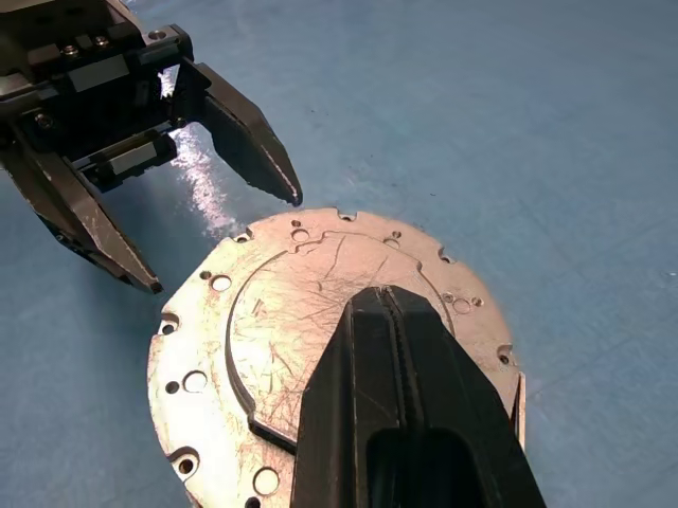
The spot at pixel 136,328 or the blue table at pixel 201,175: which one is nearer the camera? the spot at pixel 136,328
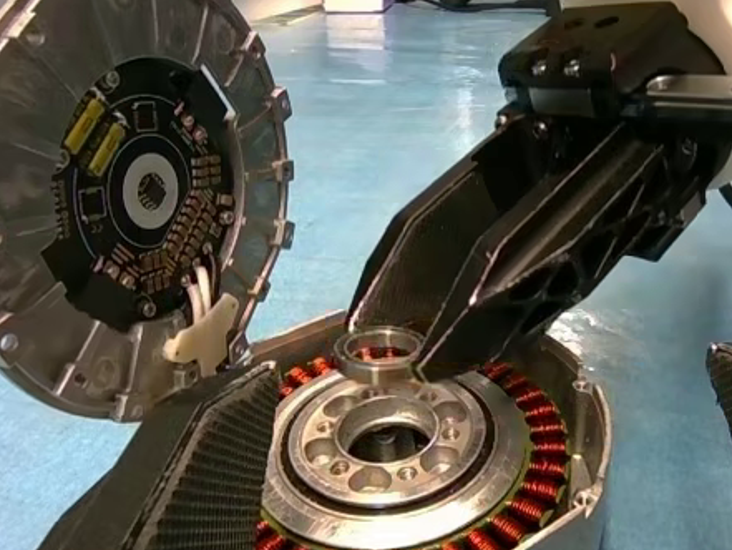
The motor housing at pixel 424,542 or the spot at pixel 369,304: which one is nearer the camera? the motor housing at pixel 424,542
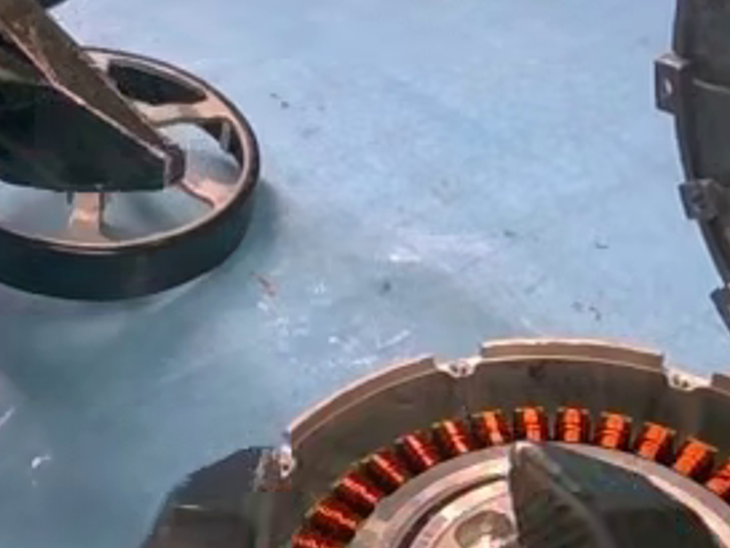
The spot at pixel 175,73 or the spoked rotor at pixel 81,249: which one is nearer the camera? the spoked rotor at pixel 81,249
